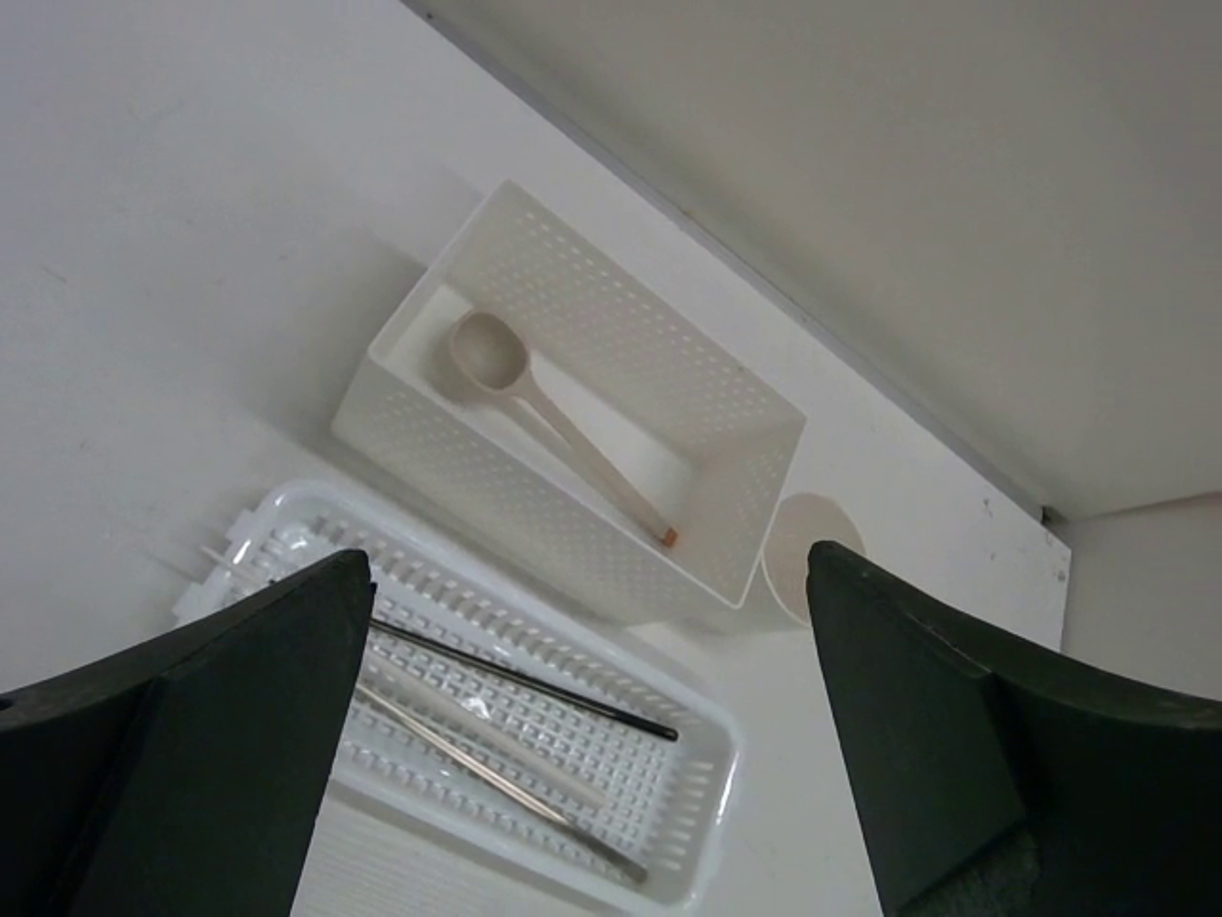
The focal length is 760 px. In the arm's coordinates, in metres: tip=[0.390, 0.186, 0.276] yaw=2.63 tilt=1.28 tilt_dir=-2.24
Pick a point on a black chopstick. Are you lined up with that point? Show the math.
Black chopstick: at (388, 629)
Spot straight below the gripper: (356, 674)
Gap right in the picture ≈ 0.010 m
Gap up in the picture ≈ 0.021 m
Picture right, in the arm's axes = (cos(yaw), sin(yaw)) = (cos(2.63), sin(2.63)) = (-0.872, 0.490)
Picture up, in the arm's axes = (-sin(yaw), cos(yaw)) = (-0.490, -0.872)
Move = gap right * picture right + gap up * picture up = 0.010 * (-0.872, 0.490) + 0.021 * (-0.490, -0.872) = (-0.019, -0.013) m
New position = tip + move = (0.390, 0.186) + (-0.019, -0.013) = (0.371, 0.173) m
Distance to move = sqrt((-0.019)^2 + (-0.013)^2) = 0.023 m
Lined up (within 0.02 m)? 0.023 >= 0.02, so no
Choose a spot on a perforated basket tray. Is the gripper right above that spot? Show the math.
Perforated basket tray: at (669, 788)
Spot straight below the gripper: (356, 674)
Gap right in the picture ≈ 0.171 m
Gap up in the picture ≈ -0.053 m
Picture right, in the arm's axes = (cos(yaw), sin(yaw)) = (cos(2.63), sin(2.63)) = (-0.872, 0.490)
Picture up, in the arm's axes = (-sin(yaw), cos(yaw)) = (-0.490, -0.872)
Move = gap right * picture right + gap up * picture up = 0.171 * (-0.872, 0.490) + (-0.053) * (-0.490, -0.872) = (-0.123, 0.130) m
New position = tip + move = (0.390, 0.186) + (-0.123, 0.130) = (0.267, 0.316) m
Distance to move = sqrt((-0.123)^2 + 0.130^2) = 0.179 m
Lined up (within 0.02 m)? 0.179 >= 0.02, so no
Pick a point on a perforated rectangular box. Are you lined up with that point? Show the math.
Perforated rectangular box: at (676, 411)
Spot straight below the gripper: (356, 674)
Gap right in the picture ≈ 0.158 m
Gap up in the picture ≈ 0.153 m
Picture right, in the arm's axes = (cos(yaw), sin(yaw)) = (cos(2.63), sin(2.63)) = (-0.872, 0.490)
Picture up, in the arm's axes = (-sin(yaw), cos(yaw)) = (-0.490, -0.872)
Move = gap right * picture right + gap up * picture up = 0.158 * (-0.872, 0.490) + 0.153 * (-0.490, -0.872) = (-0.213, -0.056) m
New position = tip + move = (0.390, 0.186) + (-0.213, -0.056) = (0.177, 0.130) m
Distance to move = sqrt((-0.213)^2 + (-0.056)^2) = 0.220 m
Lined up (within 0.02 m)? 0.220 >= 0.02, so no
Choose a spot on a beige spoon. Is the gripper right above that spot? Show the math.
Beige spoon: at (489, 354)
Spot straight below the gripper: (356, 674)
Gap right in the picture ≈ 0.047 m
Gap up in the picture ≈ 0.170 m
Picture right, in the arm's axes = (cos(yaw), sin(yaw)) = (cos(2.63), sin(2.63)) = (-0.872, 0.490)
Picture up, in the arm's axes = (-sin(yaw), cos(yaw)) = (-0.490, -0.872)
Move = gap right * picture right + gap up * picture up = 0.047 * (-0.872, 0.490) + 0.170 * (-0.490, -0.872) = (-0.124, -0.125) m
New position = tip + move = (0.390, 0.186) + (-0.124, -0.125) = (0.266, 0.061) m
Distance to move = sqrt((-0.124)^2 + (-0.125)^2) = 0.176 m
Lined up (within 0.02 m)? 0.176 >= 0.02, so no
